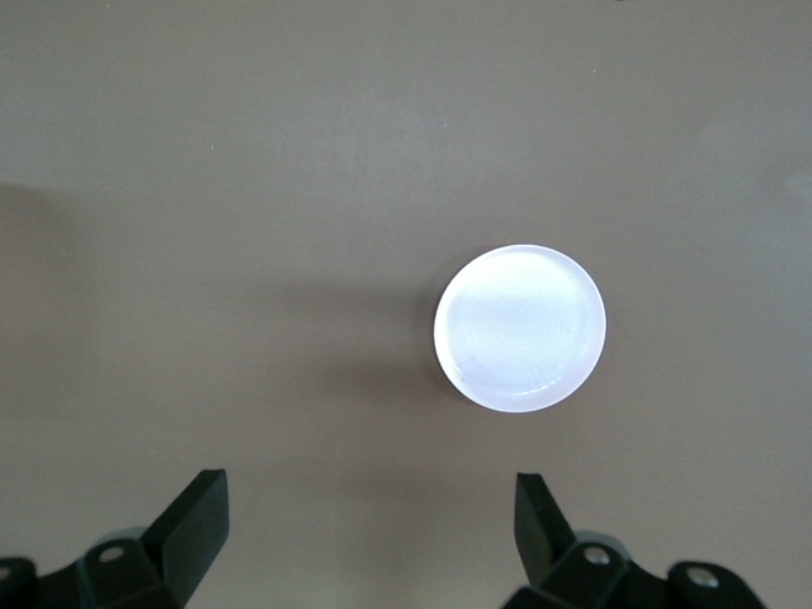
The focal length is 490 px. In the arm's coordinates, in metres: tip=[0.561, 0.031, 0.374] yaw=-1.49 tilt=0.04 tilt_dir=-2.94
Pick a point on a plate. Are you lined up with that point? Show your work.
Plate: pixel (520, 322)
Going straight down, the gripper lands at: (393, 306)
Error right in the image ≈ 0.139 m
Error up in the image ≈ -0.019 m
Image right, in the arm's axes = (cos(yaw), sin(yaw)) = (cos(-1.49), sin(-1.49)) = (0.081, -0.997)
Image up, in the arm's axes = (-sin(yaw), cos(yaw)) = (0.997, 0.081)
Move = error right × image right + error up × image up = 0.139 × (0.081, -0.997) + (-0.019) × (0.997, 0.081) = (-0.008, -0.140) m
New position = tip + move = (0.561, 0.031) + (-0.008, -0.140) = (0.553, -0.109) m
Distance to move = √((-0.008)² + (-0.140)²) = 0.140 m
Lined up (within 0.02 m)? 0.140 ≥ 0.02, so no
